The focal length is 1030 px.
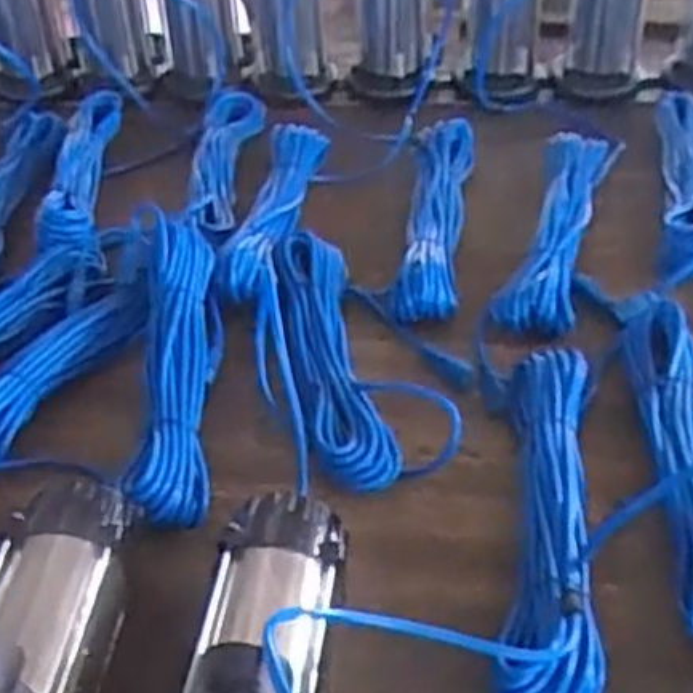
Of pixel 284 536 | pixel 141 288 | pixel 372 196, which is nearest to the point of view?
pixel 284 536

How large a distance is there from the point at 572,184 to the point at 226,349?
0.411 meters

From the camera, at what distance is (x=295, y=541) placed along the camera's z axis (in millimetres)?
682

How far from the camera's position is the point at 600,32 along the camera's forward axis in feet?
4.256

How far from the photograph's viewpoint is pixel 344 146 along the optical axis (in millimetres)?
1268

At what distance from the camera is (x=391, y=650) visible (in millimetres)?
732

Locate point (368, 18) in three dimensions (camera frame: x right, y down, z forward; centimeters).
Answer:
(2.6, -41.0, 132.9)

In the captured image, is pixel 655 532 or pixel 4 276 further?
pixel 4 276

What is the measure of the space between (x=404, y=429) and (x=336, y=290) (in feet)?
0.602

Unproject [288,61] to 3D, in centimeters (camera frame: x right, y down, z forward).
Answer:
(-7.7, -37.0, 137.2)

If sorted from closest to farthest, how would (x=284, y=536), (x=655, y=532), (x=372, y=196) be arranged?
(x=284, y=536)
(x=655, y=532)
(x=372, y=196)

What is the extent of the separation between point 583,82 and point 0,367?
799mm

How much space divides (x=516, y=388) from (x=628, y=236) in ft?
1.041

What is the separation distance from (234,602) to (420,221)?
1.658 ft

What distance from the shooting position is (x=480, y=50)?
4.181 feet

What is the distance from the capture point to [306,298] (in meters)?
0.980

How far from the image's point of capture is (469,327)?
1.056 meters

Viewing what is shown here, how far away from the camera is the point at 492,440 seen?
0.882 meters

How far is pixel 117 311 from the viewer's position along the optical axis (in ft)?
3.205

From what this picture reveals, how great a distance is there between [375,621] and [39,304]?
1.779 feet

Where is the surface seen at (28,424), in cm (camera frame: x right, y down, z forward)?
(-28.9, 7.1, 91.4)

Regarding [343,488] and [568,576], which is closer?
[568,576]

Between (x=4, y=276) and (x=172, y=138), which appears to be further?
(x=172, y=138)
